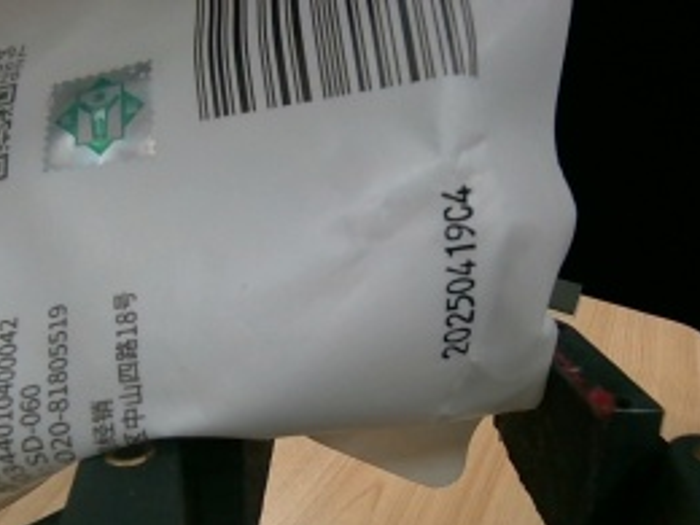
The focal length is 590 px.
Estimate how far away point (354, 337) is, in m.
0.061
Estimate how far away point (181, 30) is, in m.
0.065
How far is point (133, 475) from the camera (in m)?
0.061
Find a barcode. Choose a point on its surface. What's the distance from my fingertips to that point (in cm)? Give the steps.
Where the fingertips would meet: at (381, 362), depth ≈ 11.4 cm
Barcode: at (289, 52), depth ≈ 6.3 cm
Forward = object depth - fingertip depth = 6.3 - 11.4 = -5.1 cm
Right of the fingertips ≈ -1.4 cm
Down from the fingertips ≈ -3.7 cm
Total distance = sqrt(forward^2 + right^2 + down^2) = sqrt((-5.1)^2 + (-1.4)^2 + (-3.7)^2) = 6.5 cm
